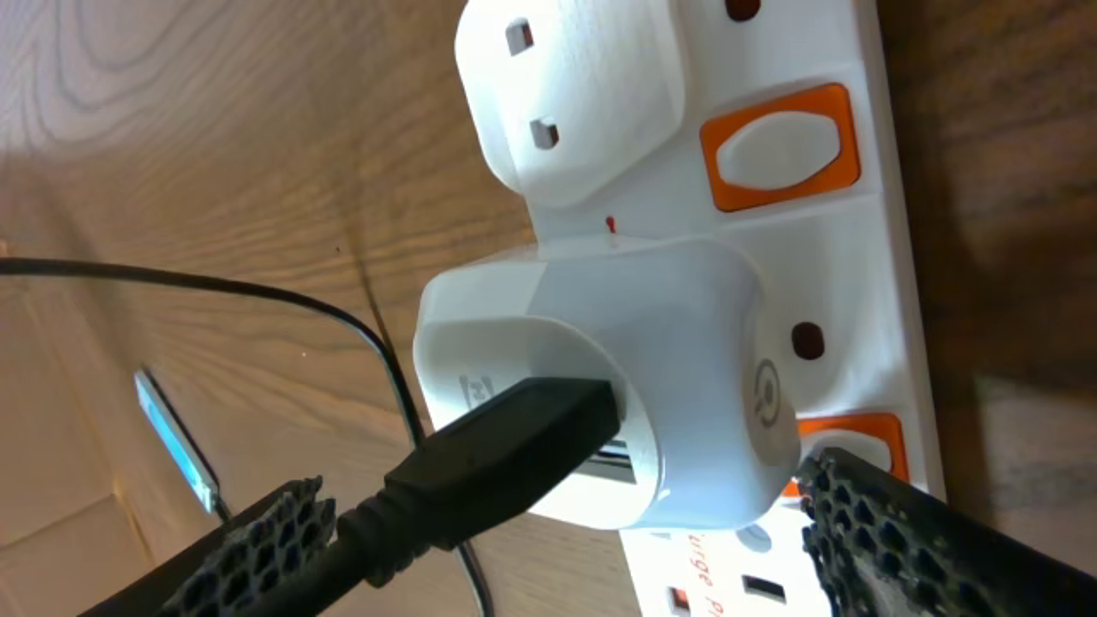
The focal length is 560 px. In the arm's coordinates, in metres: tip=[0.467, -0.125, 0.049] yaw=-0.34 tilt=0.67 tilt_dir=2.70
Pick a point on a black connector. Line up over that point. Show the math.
Black connector: at (492, 461)
Going straight down, the gripper lands at: (545, 506)
Offset right in the image ≈ 0.012 m (measured in the arm's xy plane; from this camera angle, the point appears left of the landing spot)
Offset up in the image ≈ 0.027 m
Image right, in the arm's axes = (cos(yaw), sin(yaw)) = (cos(-0.34), sin(-0.34)) = (0.943, -0.333)
Image up, in the arm's axes = (-sin(yaw), cos(yaw)) = (0.333, 0.943)
Move = offset right × image right + offset up × image up = 0.012 × (0.943, -0.333) + 0.027 × (0.333, 0.943) = (0.020, 0.021) m
Goal = tip + move = (0.467, -0.125) + (0.020, 0.021) = (0.487, -0.104) m
Distance to move = √(0.020² + 0.021²) = 0.029 m
Already lined up (within 0.02 m)? 0.029 ≥ 0.02, so no
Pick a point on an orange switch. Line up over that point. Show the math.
Orange switch: at (775, 119)
Going straight down, the gripper lands at: (545, 506)
Offset right in the image ≈ 0.019 m
Offset up in the image ≈ 0.063 m
Image right, in the arm's axes = (cos(yaw), sin(yaw)) = (cos(-0.34), sin(-0.34)) = (0.943, -0.333)
Image up, in the arm's axes = (-sin(yaw), cos(yaw)) = (0.333, 0.943)
Move = offset right × image right + offset up × image up = 0.019 × (0.943, -0.333) + 0.063 × (0.333, 0.943) = (0.039, 0.053) m
Goal = tip + move = (0.467, -0.125) + (0.039, 0.053) = (0.506, -0.072) m
Distance to move = √(0.039² + 0.053²) = 0.066 m
Already lined up (within 0.02 m)? 0.066 ≥ 0.02, so no
